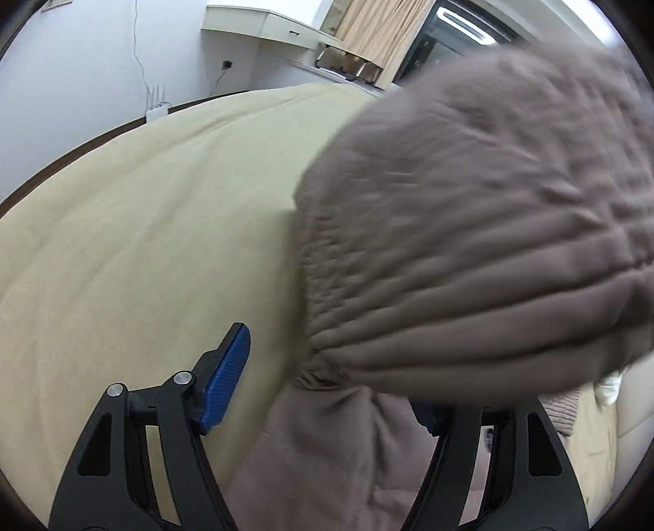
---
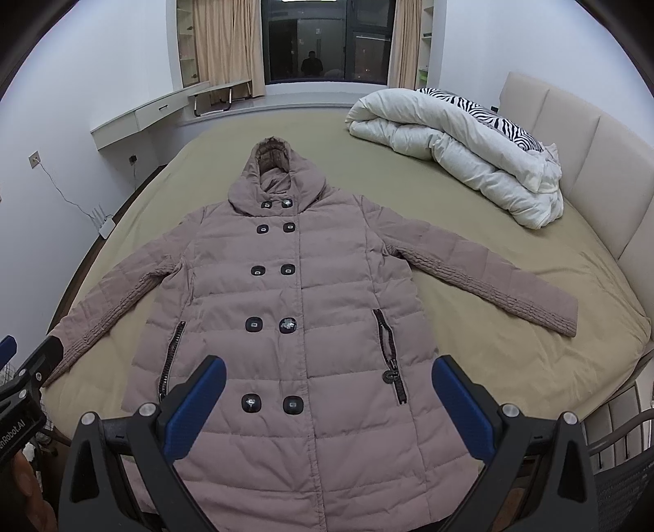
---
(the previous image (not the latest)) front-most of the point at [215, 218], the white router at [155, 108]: point at [215, 218]
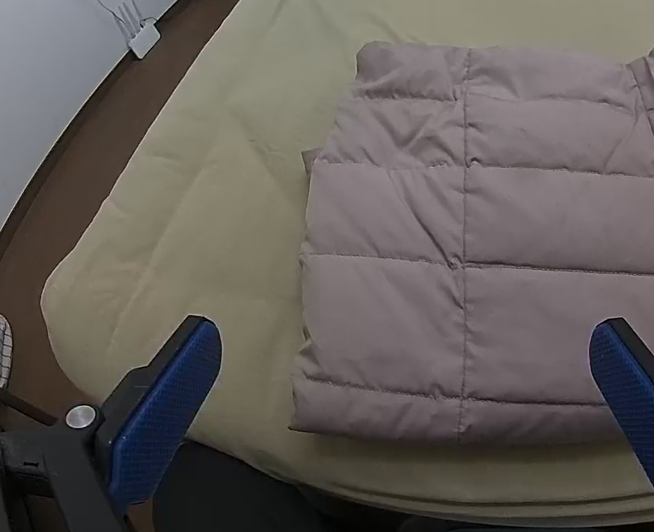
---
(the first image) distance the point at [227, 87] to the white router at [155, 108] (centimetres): 75.8
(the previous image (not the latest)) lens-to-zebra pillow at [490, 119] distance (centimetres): 64.7
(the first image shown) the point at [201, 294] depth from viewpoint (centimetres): 12.7
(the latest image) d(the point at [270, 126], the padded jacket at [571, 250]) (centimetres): 27.7
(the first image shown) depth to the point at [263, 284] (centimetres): 14.9
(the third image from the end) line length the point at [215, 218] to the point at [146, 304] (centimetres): 8.1
